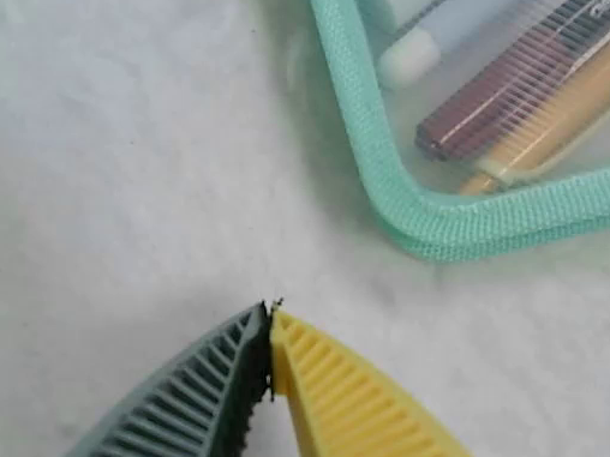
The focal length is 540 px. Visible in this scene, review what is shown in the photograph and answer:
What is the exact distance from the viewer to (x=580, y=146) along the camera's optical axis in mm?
140

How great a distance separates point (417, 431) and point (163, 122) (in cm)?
10.9

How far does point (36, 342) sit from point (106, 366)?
2.2 cm

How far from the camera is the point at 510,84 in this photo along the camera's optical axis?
0.14 metres

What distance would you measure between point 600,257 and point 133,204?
12.5cm

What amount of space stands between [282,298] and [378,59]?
0.229ft

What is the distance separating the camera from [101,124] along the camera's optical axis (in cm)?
15.8

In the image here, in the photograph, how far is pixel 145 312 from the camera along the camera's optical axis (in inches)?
5.90

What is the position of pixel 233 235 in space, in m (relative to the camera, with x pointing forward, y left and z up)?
(0.149, 0.020, -0.002)

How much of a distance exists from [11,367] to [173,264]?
0.178ft

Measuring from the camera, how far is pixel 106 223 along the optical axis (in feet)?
0.51

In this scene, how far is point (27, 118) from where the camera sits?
160 mm

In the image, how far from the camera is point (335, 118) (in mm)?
151

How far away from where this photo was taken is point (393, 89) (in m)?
0.15

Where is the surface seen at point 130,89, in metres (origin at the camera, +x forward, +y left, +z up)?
(0.158, 0.051, 0.040)

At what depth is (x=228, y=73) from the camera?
0.507ft

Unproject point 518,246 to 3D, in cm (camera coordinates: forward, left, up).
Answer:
(13.7, -5.4, -0.5)

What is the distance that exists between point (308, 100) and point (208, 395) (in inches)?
3.40
